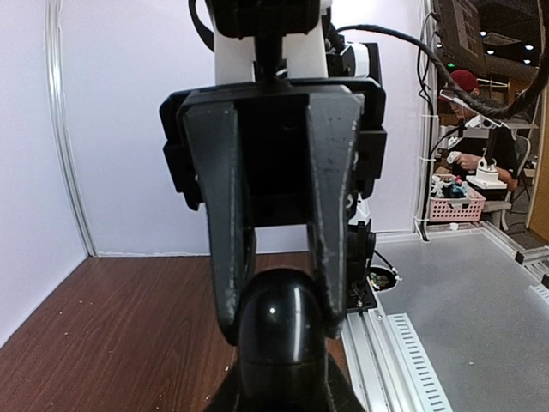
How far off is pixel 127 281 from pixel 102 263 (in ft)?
0.533

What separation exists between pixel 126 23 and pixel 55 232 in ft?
2.008

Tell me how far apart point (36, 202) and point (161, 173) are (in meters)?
0.373

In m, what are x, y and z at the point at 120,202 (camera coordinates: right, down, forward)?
(-0.474, -0.034, 0.757)

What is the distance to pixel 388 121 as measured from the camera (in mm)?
674

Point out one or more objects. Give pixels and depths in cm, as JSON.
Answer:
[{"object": "glossy black charging case", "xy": [276, 336], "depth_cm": 7.0}]

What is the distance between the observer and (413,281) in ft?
1.847

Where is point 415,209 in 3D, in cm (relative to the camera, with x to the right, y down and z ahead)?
(37.4, -1.3, 75.1)

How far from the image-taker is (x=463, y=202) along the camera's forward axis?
78.6 centimetres

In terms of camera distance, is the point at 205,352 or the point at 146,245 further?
the point at 146,245

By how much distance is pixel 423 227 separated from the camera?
739 millimetres

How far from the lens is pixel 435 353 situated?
0.380m

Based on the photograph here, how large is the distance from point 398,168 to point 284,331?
733mm

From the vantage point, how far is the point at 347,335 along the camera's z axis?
451 millimetres

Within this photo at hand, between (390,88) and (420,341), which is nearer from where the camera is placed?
(420,341)

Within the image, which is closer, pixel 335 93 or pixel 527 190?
pixel 335 93

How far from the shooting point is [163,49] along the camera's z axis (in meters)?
0.613

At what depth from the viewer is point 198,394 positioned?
350 mm
